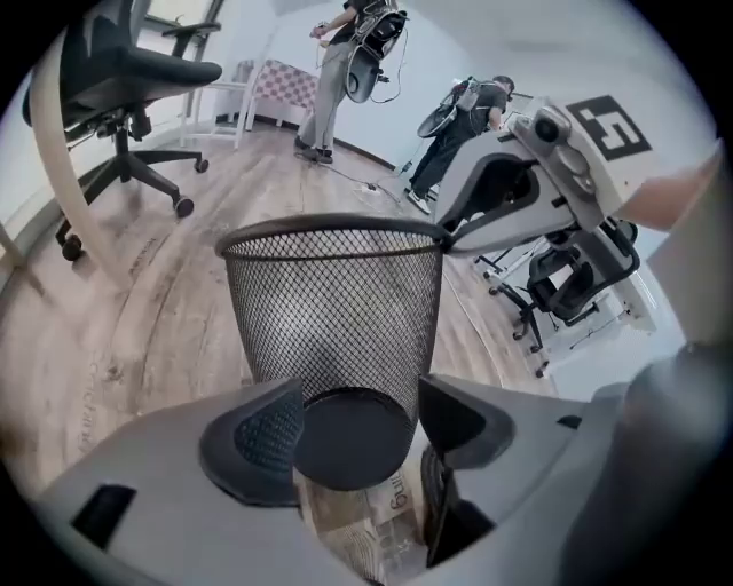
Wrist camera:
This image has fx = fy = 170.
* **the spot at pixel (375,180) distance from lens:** 157 centimetres
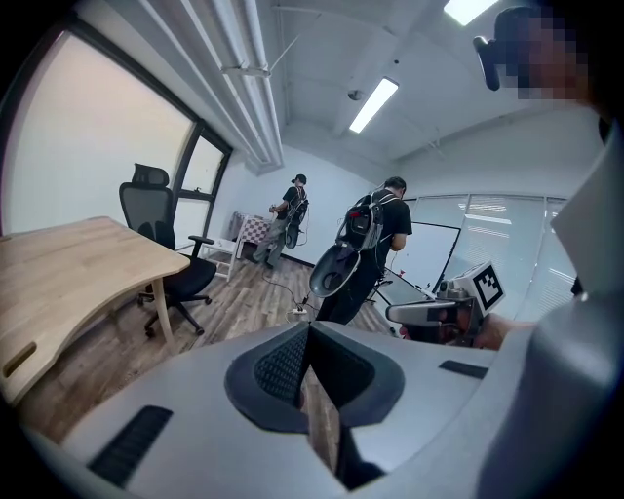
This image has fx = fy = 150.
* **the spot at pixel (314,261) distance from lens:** 355 centimetres
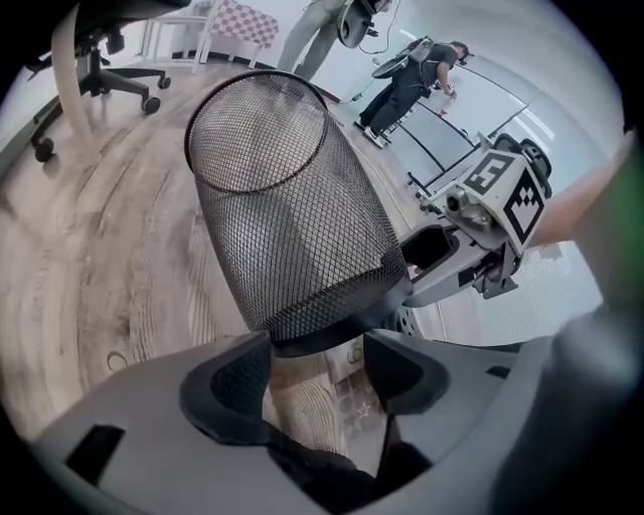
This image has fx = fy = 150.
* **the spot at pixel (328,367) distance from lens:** 24 centimetres
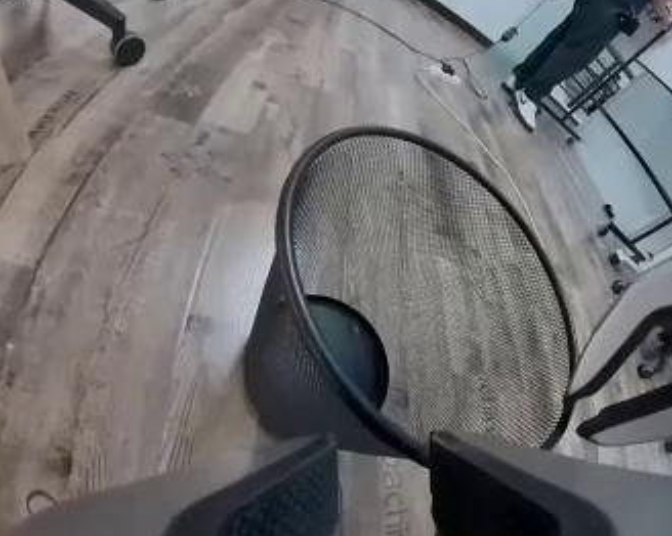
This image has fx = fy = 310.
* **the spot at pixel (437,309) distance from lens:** 52 centimetres
